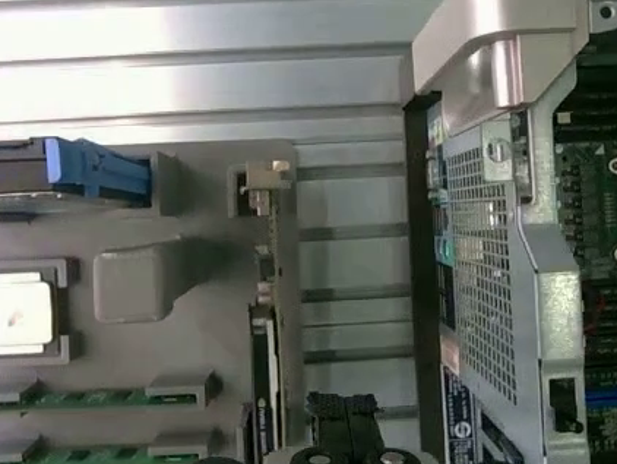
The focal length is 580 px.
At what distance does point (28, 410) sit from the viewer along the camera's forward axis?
1.143 feet

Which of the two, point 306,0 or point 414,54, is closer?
point 414,54

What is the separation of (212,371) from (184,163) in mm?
133

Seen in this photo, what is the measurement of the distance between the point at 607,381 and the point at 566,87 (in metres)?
0.224

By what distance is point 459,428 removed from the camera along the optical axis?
36.6 centimetres

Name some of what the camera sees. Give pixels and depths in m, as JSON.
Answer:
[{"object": "table", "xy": [171, 5], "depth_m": 0.372}, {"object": "grey fixture", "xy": [141, 284], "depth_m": 0.231}, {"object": "computer case", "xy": [490, 5], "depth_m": 0.210}, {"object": "square processor chip", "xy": [21, 312], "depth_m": 0.354}, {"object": "card", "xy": [268, 328], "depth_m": 0.298}]

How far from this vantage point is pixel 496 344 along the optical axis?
26.0 cm

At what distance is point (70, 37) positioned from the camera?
371 millimetres

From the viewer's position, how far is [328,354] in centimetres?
38.1

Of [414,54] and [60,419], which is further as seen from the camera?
[60,419]

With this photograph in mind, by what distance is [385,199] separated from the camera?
0.378m

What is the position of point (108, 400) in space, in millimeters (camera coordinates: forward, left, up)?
(354, 121, -102)

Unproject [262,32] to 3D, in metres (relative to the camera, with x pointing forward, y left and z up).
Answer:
(0.374, 0.030, 0.131)

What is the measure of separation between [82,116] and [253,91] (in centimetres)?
11.3

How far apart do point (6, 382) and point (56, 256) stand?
85mm

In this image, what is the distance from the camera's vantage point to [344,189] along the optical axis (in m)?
0.378

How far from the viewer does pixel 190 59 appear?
14.73 inches

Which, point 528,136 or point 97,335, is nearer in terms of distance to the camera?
point 528,136
